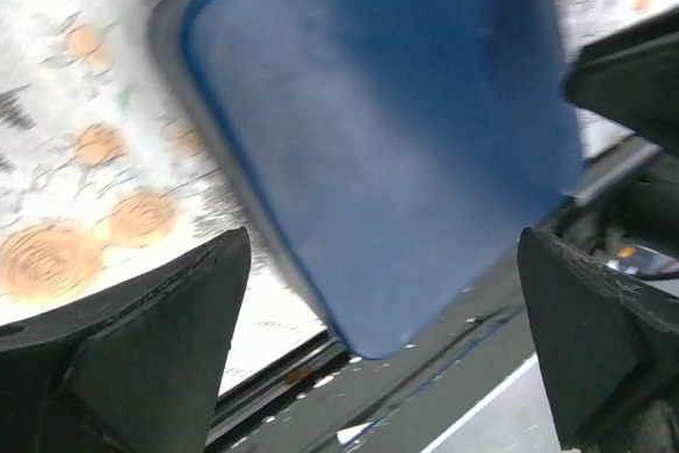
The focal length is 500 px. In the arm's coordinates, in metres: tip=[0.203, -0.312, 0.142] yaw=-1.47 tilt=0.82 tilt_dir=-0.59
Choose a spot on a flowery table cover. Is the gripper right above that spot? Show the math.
Flowery table cover: at (64, 188)
Going straight down, the gripper lands at: (300, 191)
Gap right in the image: about -0.078 m
Gap up in the image: about -0.003 m
Image right, in the arm's axes = (cos(yaw), sin(yaw)) = (cos(-1.47), sin(-1.47)) = (0.101, -0.995)
Image up, in the arm's axes = (-sin(yaw), cos(yaw)) = (0.995, 0.101)
Move = gap right * image right + gap up * image up = -0.078 * (0.101, -0.995) + (-0.003) * (0.995, 0.101) = (-0.011, 0.077) m
New position = tip + move = (0.203, -0.312) + (-0.011, 0.077) = (0.192, -0.235) m
Distance to move = sqrt((-0.011)^2 + 0.077^2) = 0.078 m
Lined up (within 0.02 m)? 0.078 >= 0.02, so no
